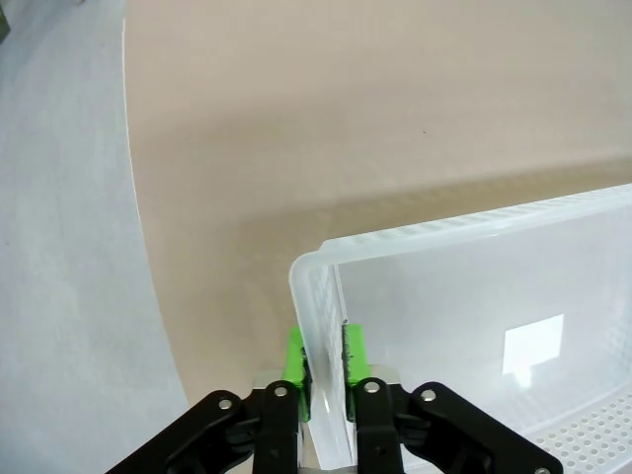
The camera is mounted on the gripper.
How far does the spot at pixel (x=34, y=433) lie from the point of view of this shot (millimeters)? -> 1274 mm, roughly.
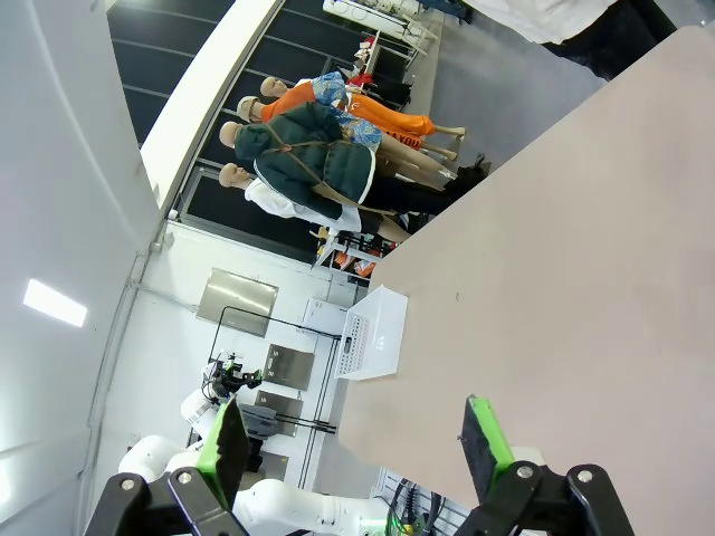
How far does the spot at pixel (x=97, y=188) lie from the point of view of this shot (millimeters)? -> 2309 mm, roughly.
